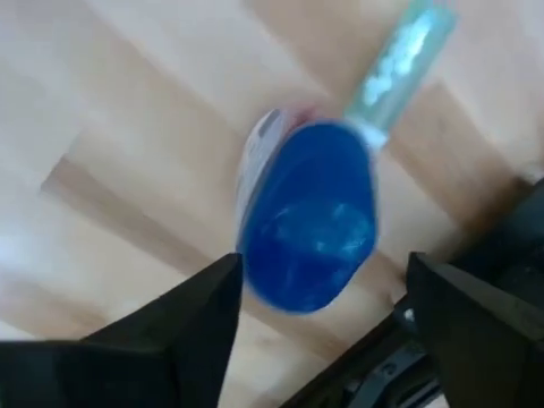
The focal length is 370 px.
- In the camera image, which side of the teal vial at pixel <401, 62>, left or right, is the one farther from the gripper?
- Right.
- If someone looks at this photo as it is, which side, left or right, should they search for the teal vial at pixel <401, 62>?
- Right.
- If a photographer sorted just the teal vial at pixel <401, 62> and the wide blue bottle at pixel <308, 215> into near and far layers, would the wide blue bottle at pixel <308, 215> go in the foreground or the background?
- The foreground.
